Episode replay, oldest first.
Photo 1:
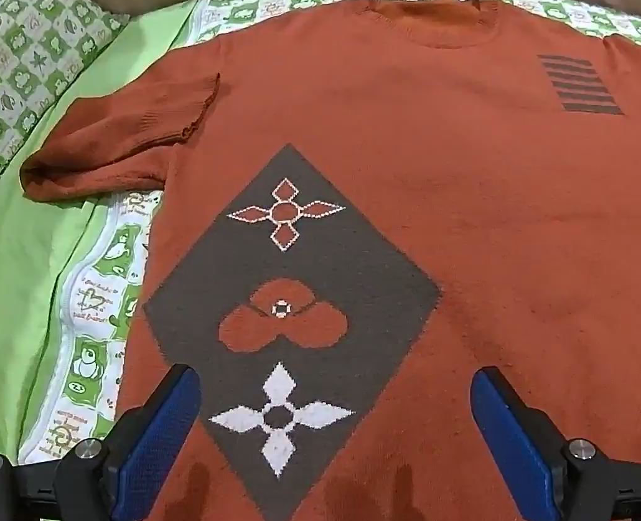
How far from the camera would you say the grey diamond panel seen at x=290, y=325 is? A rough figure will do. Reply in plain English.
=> Relative to the camera, the grey diamond panel seen at x=290, y=325 sits at a depth of 21 cm.
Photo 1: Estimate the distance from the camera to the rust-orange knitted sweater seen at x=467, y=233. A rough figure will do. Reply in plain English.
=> The distance from the camera to the rust-orange knitted sweater seen at x=467, y=233 is 23 cm.
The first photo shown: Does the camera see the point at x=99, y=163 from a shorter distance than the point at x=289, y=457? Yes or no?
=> No.
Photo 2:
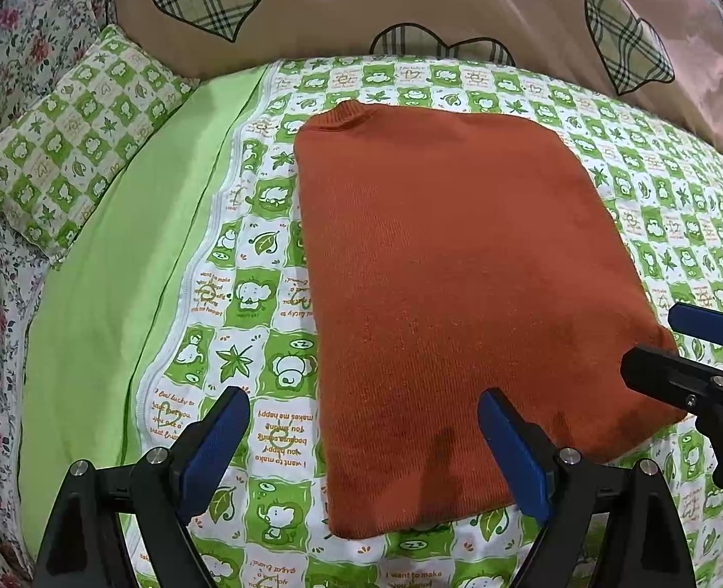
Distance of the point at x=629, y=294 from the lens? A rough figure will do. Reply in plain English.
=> In this image, the depth of the point at x=629, y=294 is roughly 15 cm.
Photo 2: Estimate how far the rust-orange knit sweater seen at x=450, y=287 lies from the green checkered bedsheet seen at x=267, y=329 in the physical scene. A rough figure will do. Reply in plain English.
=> The real-world distance between the green checkered bedsheet seen at x=267, y=329 and the rust-orange knit sweater seen at x=450, y=287 is approximately 12 cm.
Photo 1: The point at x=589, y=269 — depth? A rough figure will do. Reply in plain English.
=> From where the picture was taken, the point at x=589, y=269 is about 21 cm away.
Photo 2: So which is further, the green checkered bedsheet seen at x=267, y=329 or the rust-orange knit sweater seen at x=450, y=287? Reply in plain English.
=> From the camera's viewpoint, the farther of the green checkered bedsheet seen at x=267, y=329 and the rust-orange knit sweater seen at x=450, y=287 is the green checkered bedsheet.
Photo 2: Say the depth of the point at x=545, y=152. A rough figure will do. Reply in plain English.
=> The point at x=545, y=152 lies at roughly 21 cm from the camera.
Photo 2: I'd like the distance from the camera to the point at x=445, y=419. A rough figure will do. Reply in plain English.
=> The distance from the camera to the point at x=445, y=419 comes out to 14 cm.
